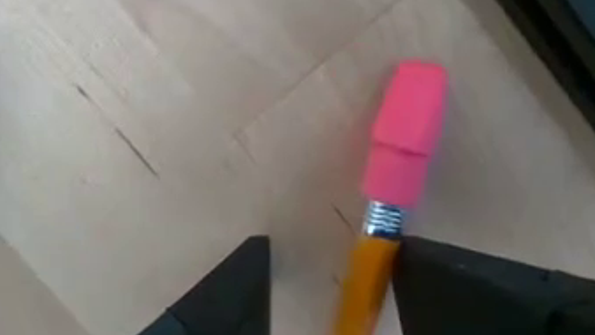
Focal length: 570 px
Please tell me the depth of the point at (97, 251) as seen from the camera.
about 10.6 cm

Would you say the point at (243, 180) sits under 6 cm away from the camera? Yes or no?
no

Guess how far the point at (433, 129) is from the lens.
about 10.2 cm

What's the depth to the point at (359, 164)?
about 10.6 cm

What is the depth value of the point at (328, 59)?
about 10.3 cm

